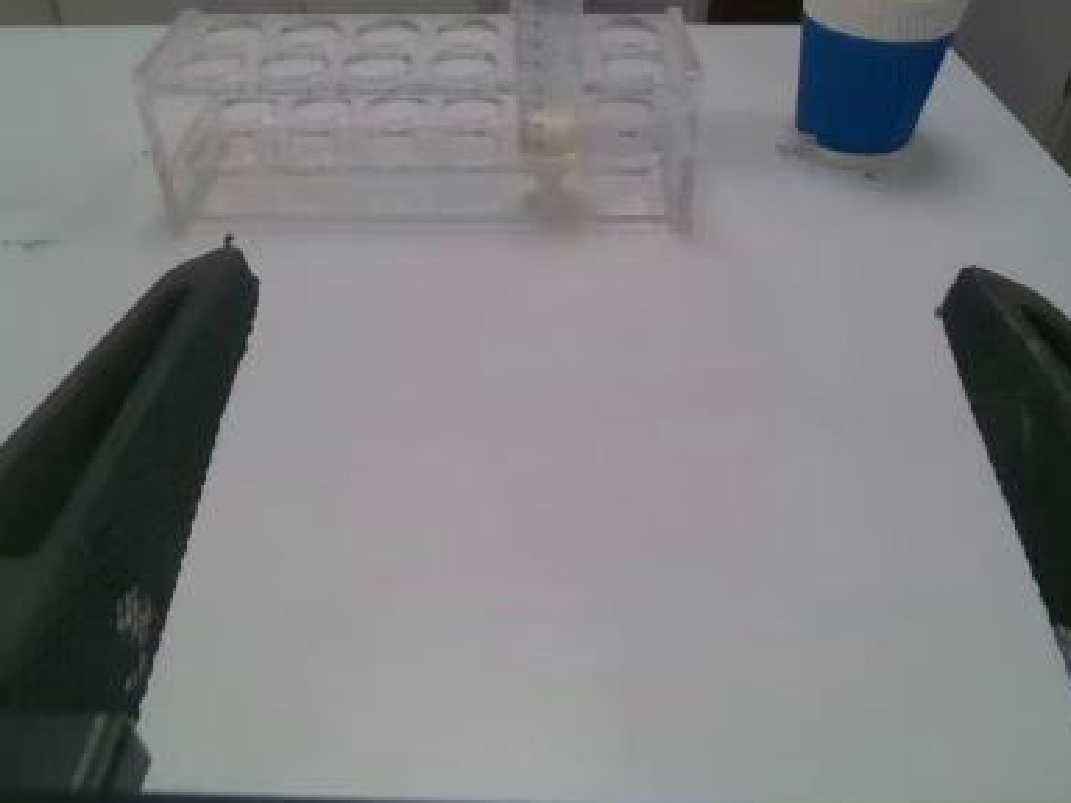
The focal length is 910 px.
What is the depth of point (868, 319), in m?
0.362
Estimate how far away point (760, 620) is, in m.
0.258
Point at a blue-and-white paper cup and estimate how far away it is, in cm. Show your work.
Pixel: (874, 34)
Edges: (804, 35), (937, 66)
Span in pixels = √((937 - 804)² + (66 - 35)²) = 137 px
Physical span ≈ 6.2 cm
Depth = focal length × physical span / span in pixels = 910 × 6.2 / 137 = 41.2 cm
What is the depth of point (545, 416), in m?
0.321
